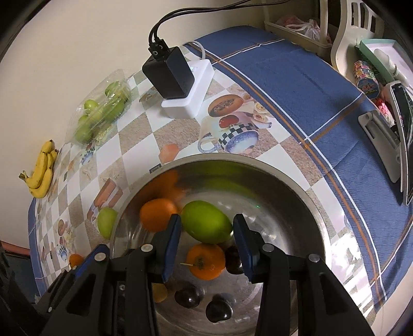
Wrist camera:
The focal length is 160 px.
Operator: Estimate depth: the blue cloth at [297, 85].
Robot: 7.2in.
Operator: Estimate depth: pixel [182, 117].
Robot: 8.6in.
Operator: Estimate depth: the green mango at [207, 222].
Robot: 4.2in.
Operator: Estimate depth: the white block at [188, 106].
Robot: 7.6in.
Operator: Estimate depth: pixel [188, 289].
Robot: 5.3in.
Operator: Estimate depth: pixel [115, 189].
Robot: 8.5in.
